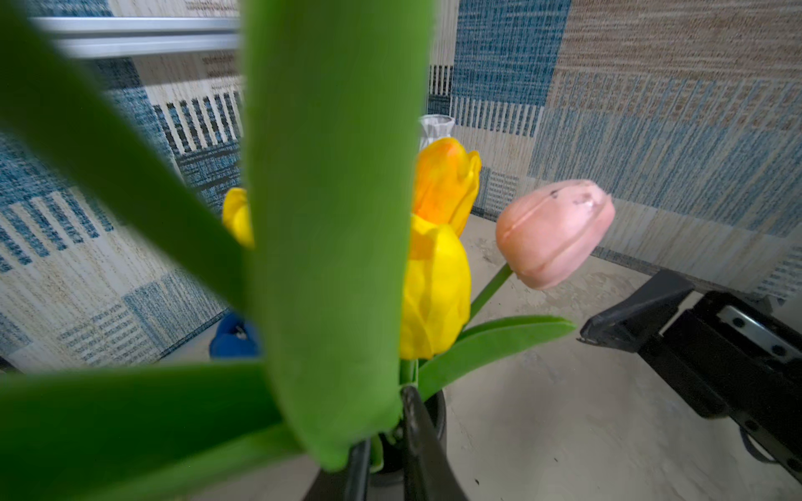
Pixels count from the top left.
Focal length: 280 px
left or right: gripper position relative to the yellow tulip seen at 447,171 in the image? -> left
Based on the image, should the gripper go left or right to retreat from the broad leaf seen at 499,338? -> left
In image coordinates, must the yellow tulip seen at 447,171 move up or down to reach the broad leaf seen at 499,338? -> down
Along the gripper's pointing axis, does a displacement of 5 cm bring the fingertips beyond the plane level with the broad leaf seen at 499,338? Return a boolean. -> true
